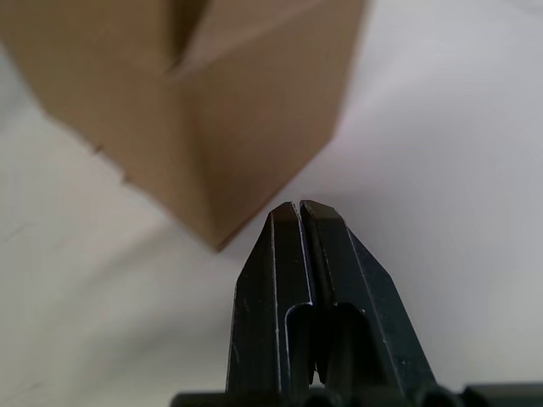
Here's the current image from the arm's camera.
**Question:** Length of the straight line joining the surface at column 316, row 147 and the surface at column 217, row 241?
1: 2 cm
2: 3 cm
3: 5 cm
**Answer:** 3

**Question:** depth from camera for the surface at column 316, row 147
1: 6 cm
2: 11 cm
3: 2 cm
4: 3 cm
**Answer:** 2

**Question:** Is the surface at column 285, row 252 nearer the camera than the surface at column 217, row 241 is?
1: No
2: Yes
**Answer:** 2

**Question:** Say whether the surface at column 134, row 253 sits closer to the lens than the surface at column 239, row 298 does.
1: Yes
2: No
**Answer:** 2

